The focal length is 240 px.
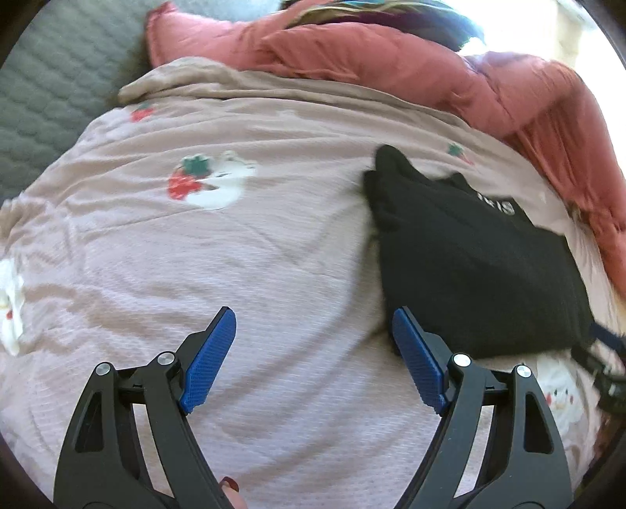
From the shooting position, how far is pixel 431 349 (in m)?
0.077

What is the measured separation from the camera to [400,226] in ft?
0.612

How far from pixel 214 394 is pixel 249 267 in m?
0.092

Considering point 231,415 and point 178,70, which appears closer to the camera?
point 231,415

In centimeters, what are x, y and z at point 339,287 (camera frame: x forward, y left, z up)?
(17.1, -2.0, -2.7)

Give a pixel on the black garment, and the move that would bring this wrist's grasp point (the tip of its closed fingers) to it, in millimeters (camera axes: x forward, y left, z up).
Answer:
[469,270], offset (36, -128, 18)

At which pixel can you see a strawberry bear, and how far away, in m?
[207,184], 0.219 m

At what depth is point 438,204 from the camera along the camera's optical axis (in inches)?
8.46

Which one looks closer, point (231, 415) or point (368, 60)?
point (231, 415)

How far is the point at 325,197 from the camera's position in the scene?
23.3 cm

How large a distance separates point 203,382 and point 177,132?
301 mm

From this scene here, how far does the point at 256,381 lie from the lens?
0.115m

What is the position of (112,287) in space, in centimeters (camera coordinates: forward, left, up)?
(13.4, 15.0, -2.8)

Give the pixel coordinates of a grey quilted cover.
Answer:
(54, 98)

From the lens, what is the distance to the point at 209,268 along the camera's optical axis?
0.162 m

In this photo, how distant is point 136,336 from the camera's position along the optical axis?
4.53 inches

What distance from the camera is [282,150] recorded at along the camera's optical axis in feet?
0.870

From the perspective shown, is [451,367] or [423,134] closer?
[451,367]

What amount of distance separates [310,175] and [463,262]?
0.172 metres

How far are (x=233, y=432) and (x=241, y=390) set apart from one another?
25 mm
